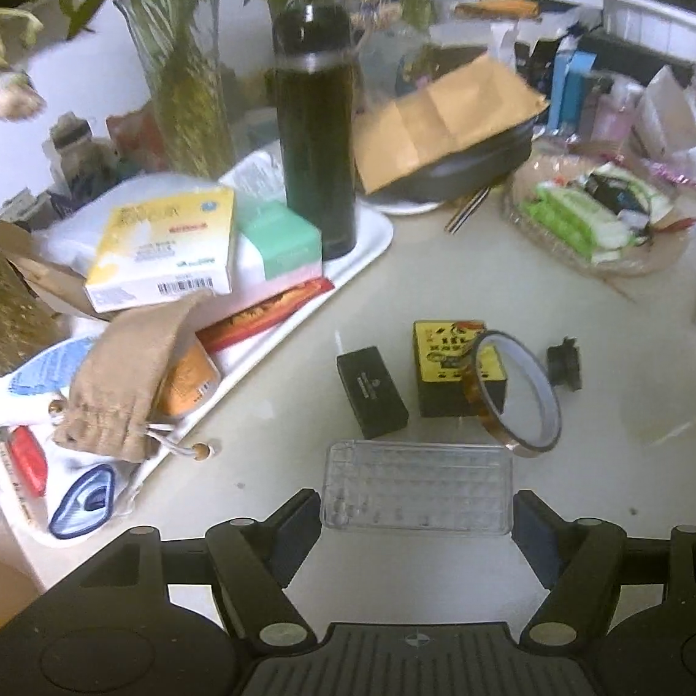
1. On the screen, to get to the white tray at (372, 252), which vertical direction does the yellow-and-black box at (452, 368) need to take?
up
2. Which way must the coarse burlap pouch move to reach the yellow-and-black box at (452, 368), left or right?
right
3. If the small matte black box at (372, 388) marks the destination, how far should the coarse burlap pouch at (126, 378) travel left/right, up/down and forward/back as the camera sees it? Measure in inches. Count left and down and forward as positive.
[-5.8, 0.2, 2.9]
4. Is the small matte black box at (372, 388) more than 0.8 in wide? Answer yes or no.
Yes.
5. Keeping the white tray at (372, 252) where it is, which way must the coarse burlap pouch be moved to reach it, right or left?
right
